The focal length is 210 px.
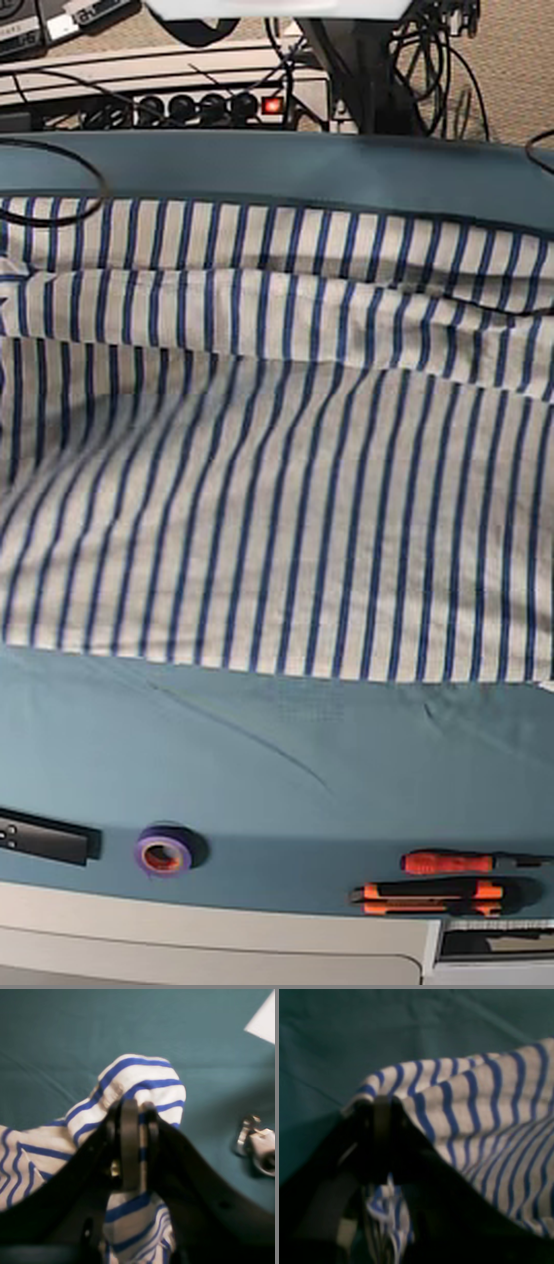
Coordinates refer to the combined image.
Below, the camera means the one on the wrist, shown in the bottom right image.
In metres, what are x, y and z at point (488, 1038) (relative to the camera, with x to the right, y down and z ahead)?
(0.076, -0.096, 0.242)

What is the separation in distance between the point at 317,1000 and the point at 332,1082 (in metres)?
0.079

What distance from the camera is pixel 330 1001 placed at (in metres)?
0.192

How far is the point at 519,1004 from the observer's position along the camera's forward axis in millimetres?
245

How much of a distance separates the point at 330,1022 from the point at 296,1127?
4.39 inches

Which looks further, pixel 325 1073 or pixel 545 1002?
pixel 545 1002

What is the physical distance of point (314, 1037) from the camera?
0.192 meters

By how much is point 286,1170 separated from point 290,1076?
0.322ft

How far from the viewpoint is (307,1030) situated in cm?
18.9

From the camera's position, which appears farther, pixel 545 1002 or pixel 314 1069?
pixel 545 1002

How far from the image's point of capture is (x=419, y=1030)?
0.219m

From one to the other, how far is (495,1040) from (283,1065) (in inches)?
8.85

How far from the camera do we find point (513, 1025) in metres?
0.248

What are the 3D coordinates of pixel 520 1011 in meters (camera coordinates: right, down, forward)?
(0.111, -0.125, 0.247)

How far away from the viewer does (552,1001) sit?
0.255m

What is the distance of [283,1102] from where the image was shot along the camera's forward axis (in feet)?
0.627

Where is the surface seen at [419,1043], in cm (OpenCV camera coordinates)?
(0.2, -8.7, 22.1)

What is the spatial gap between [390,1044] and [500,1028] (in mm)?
123

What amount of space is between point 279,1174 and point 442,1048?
0.717 ft

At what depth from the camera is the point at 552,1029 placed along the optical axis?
0.854 ft
